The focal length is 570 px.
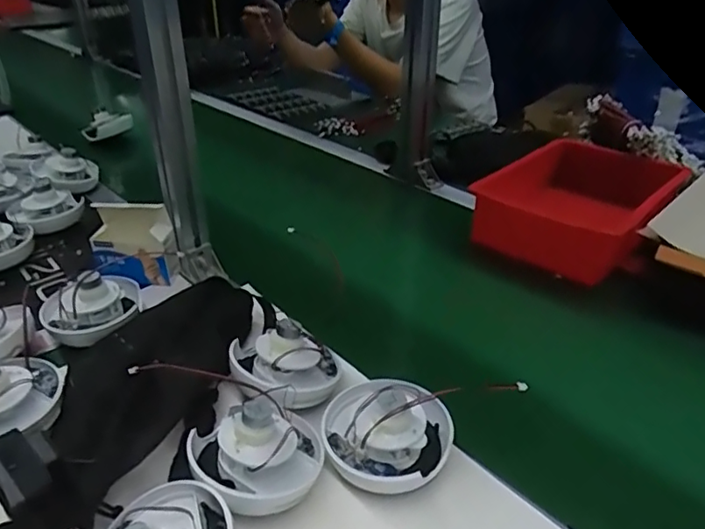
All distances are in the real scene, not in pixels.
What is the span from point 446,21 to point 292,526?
3.555 feet

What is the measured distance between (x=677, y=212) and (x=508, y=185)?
8.51 inches

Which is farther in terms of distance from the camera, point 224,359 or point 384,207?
point 384,207

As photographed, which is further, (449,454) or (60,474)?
(449,454)

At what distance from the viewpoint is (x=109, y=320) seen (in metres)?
0.61

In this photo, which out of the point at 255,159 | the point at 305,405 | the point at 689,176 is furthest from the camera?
the point at 255,159

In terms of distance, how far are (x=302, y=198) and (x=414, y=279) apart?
0.888 feet

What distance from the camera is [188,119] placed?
0.62 meters

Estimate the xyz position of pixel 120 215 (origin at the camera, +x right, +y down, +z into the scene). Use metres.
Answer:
(-0.286, -0.061, 0.694)

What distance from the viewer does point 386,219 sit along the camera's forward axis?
1202 millimetres

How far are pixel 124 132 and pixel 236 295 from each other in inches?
27.14

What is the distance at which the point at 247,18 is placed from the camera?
109.6 centimetres

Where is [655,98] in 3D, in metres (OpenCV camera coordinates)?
(0.870, -0.477, 1.683)

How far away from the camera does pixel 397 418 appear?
46.1 centimetres

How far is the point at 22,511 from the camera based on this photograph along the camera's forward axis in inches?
14.81

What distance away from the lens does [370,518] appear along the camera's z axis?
45.0 centimetres

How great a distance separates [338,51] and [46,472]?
96.4 centimetres

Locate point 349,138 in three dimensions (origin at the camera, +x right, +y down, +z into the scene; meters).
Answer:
(-0.006, -0.254, 1.159)

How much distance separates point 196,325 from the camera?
1.737 ft

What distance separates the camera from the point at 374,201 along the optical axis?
1.19m

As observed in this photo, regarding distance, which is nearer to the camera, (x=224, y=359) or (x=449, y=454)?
(x=449, y=454)

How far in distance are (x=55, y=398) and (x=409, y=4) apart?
652 mm

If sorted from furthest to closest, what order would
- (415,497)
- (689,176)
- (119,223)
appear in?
(689,176), (119,223), (415,497)
